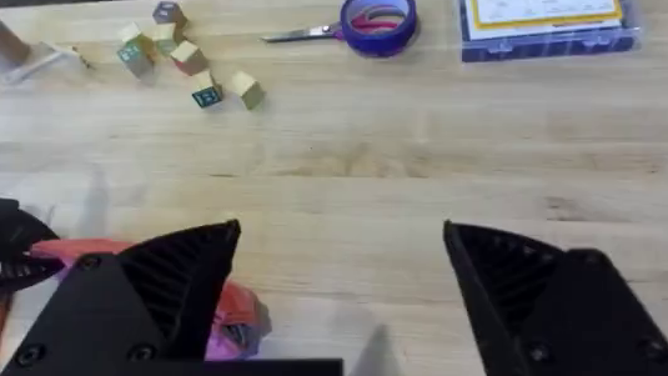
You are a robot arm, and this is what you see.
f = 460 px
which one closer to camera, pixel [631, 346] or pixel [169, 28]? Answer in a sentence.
Pixel [631, 346] is nearer.
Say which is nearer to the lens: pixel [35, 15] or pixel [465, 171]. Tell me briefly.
Pixel [465, 171], by the look of it.
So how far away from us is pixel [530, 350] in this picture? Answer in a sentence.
Its depth is about 4.2 inches.
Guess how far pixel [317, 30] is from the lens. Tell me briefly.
Roughly 24.2 inches from the viewpoint.
